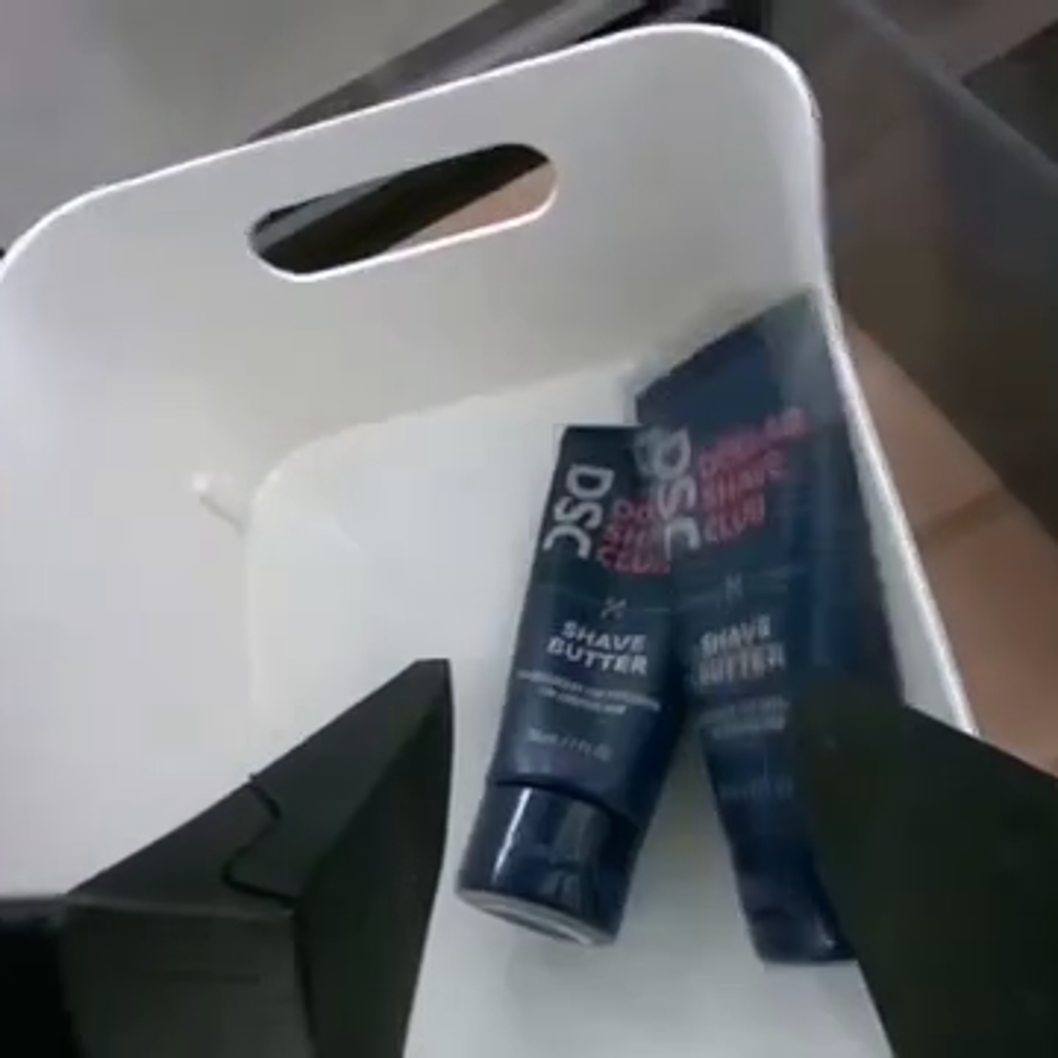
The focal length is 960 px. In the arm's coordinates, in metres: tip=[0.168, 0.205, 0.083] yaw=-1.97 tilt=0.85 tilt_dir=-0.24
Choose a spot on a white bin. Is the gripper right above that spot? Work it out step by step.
White bin: at (386, 386)
Spot straight below the gripper: (656, 803)
Gap right in the picture ≈ -0.054 m
Gap up in the picture ≈ 0.091 m
Picture right, in the arm's axes = (cos(yaw), sin(yaw)) = (cos(-1.97), sin(-1.97)) = (-0.389, -0.921)
Picture up, in the arm's axes = (-sin(yaw), cos(yaw)) = (0.921, -0.389)
Move = gap right · picture right + gap up · picture up = -0.054 · (-0.389, -0.921) + 0.091 · (0.921, -0.389) = (0.105, 0.014) m
New position = tip + move = (0.168, 0.205) + (0.105, 0.014) = (0.273, 0.219) m
Distance to move = √(0.105² + 0.014²) = 0.106 m
Lined up (within 0.02 m)? 0.106 ≥ 0.02, so no
